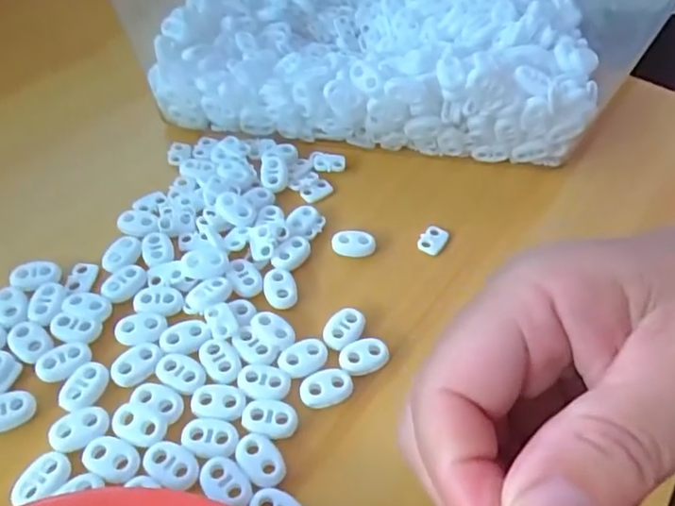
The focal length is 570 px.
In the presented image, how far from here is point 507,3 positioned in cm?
37.2

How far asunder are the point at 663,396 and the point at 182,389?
0.598 feet

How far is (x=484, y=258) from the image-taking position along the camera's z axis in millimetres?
299

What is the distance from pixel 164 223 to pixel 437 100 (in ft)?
0.524

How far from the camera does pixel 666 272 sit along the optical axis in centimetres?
13.4

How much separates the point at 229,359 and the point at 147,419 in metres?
0.041

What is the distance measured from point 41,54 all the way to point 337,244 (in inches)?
14.58

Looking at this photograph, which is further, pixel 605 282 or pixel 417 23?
pixel 417 23

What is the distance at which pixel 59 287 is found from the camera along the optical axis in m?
0.272

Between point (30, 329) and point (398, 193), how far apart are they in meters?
0.199

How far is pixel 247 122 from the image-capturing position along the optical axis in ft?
1.124

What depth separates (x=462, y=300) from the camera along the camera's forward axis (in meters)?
0.281

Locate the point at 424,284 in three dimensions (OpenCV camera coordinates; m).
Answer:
(0.044, 0.016, 0.287)

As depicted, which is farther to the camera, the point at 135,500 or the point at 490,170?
the point at 490,170

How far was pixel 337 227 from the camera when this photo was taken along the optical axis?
0.307m

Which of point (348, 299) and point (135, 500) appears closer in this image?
point (135, 500)

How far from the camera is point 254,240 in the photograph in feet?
0.956

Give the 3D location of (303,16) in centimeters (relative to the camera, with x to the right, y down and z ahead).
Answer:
(-2.5, -17.4, 42.2)

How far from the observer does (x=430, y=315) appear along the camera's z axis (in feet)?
0.898

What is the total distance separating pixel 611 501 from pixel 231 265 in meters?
0.204

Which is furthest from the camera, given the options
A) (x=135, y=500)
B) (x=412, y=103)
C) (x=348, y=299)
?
(x=412, y=103)

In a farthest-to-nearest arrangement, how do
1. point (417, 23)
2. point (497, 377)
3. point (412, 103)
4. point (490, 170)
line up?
point (417, 23) → point (490, 170) → point (412, 103) → point (497, 377)

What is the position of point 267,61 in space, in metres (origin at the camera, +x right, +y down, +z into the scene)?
(-0.044, -0.121, 0.363)
